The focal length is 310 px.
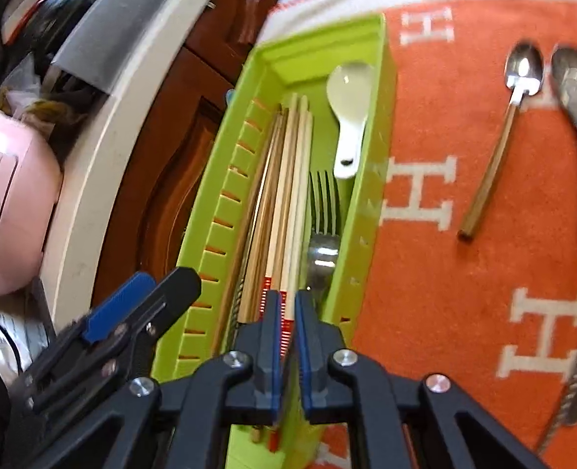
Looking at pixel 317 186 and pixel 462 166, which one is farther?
pixel 317 186

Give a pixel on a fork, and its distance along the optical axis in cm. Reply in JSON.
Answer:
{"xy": [326, 195], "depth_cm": 19.4}

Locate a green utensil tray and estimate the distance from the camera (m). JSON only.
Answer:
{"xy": [376, 156], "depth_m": 0.152}

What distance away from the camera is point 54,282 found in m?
0.226

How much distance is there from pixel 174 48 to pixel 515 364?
42.3 centimetres

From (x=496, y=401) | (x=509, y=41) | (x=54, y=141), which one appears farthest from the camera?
(x=54, y=141)

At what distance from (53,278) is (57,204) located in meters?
0.130

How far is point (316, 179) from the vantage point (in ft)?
0.663

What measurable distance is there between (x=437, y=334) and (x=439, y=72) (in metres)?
0.170

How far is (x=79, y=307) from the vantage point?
0.768 feet

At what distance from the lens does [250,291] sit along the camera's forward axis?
0.665ft

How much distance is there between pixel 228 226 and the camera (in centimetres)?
21.8

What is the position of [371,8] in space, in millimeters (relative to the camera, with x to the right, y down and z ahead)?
(81, -214, 222)

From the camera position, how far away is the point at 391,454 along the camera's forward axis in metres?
0.046

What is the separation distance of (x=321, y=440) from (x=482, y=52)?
276 millimetres

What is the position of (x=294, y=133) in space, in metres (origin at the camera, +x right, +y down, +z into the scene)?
(0.004, -0.076, 0.220)

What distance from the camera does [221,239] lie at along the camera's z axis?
213mm

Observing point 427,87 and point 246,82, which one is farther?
point 246,82

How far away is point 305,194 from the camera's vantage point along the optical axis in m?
0.200

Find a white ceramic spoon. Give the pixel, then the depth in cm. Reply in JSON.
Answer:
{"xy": [349, 111], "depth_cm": 18.9}
